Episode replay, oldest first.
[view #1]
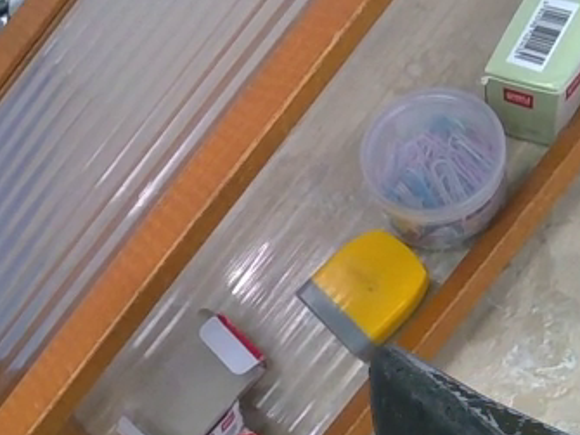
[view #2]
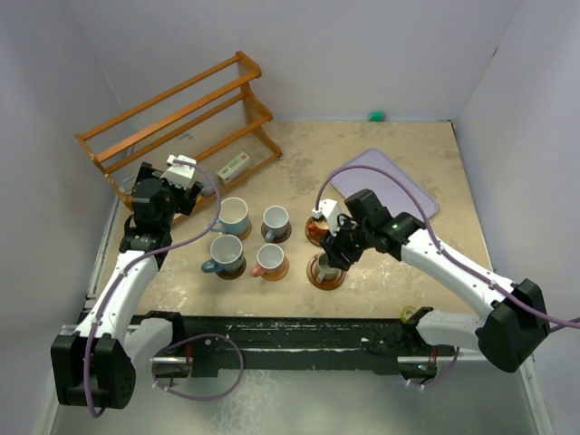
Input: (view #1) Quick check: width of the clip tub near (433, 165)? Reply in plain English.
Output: To grasp the clip tub near (433, 165), the gripper must open about 5.9 cm.
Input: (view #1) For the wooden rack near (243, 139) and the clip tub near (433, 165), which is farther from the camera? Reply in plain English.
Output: As for the wooden rack near (243, 139) and the clip tub near (433, 165), the farther away is the clip tub.
